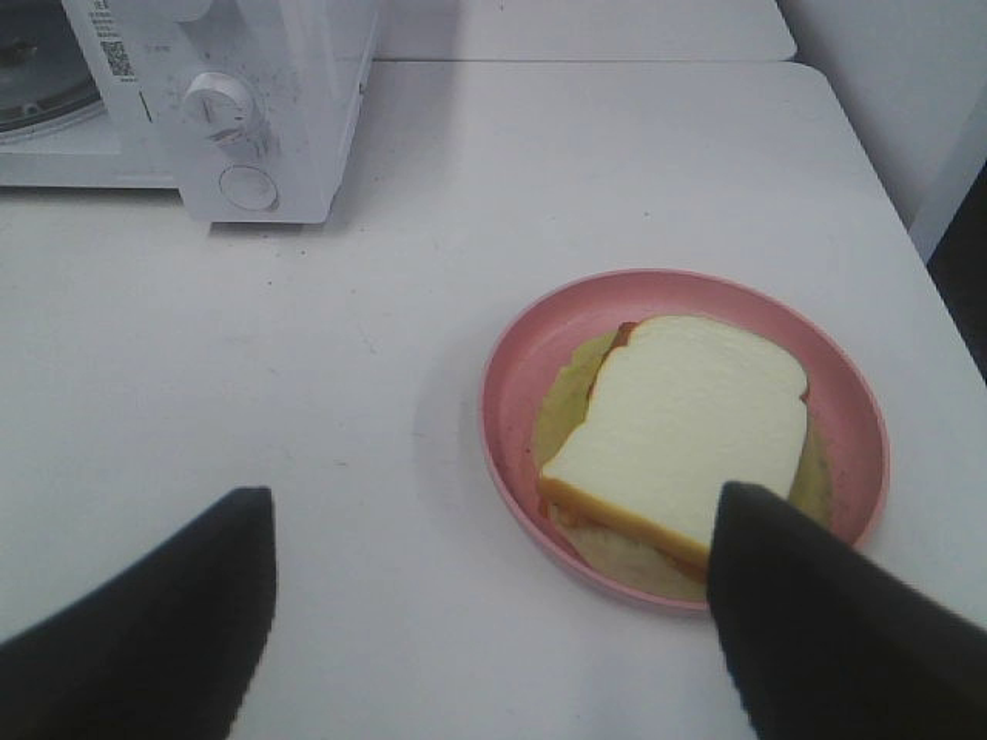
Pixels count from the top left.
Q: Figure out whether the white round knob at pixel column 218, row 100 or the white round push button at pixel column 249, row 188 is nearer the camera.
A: white round knob
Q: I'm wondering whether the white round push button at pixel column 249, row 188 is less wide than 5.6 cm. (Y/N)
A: Y
